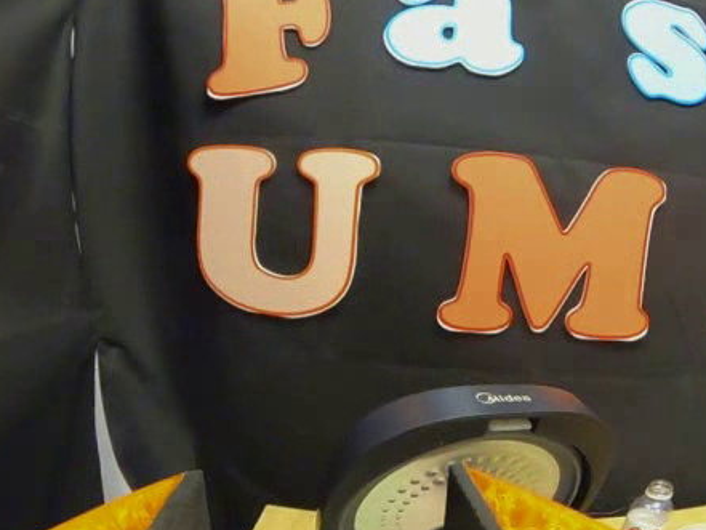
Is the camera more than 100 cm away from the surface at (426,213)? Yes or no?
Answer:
no
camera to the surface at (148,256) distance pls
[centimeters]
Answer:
Looks like 90.1 cm.
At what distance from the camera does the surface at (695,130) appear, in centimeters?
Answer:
69.8 cm or so.
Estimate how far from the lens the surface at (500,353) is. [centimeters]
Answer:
78.7 cm from the camera.
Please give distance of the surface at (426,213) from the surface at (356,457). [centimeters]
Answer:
Roughly 54.1 cm in a straight line.
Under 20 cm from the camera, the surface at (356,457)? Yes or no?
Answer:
no
